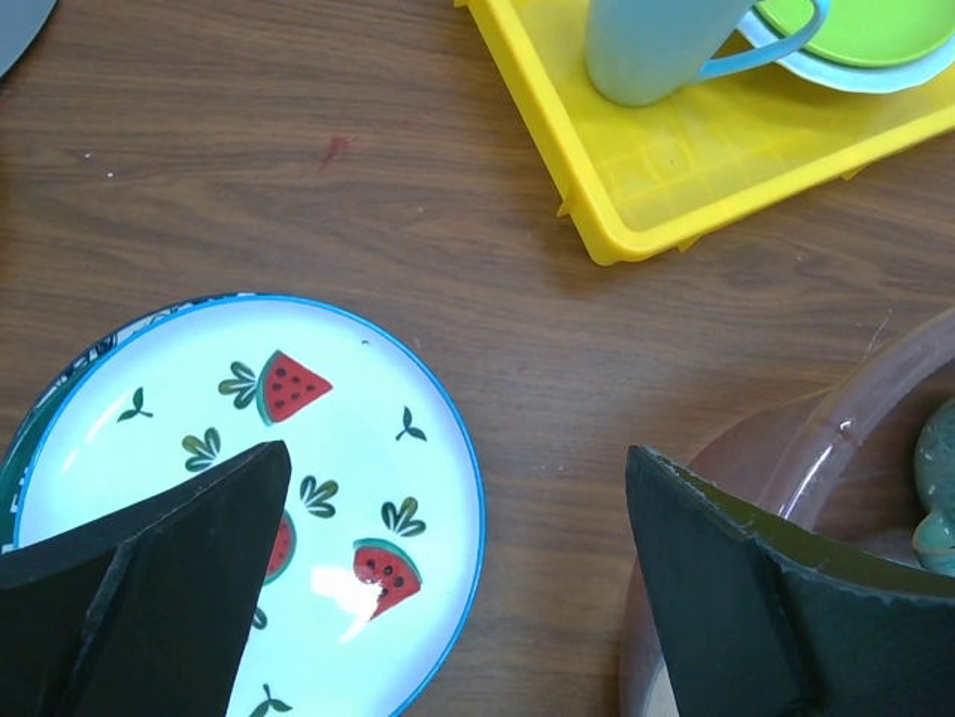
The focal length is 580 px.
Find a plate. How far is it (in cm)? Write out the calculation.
Pixel: (373, 574)
Edge pixels: (95, 360), (456, 638)
Size in the image = √((456 − 95)² + (638 − 360)²) = 456 px
True size ≈ 20.6 cm
Depth = focal length × true size / size in the image = 580 × 20.6 / 456 = 26.2 cm
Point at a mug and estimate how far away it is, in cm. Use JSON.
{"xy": [648, 48], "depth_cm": 30.4}
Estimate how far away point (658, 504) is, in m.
0.121
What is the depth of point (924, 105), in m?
0.388
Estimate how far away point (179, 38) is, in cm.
34.0
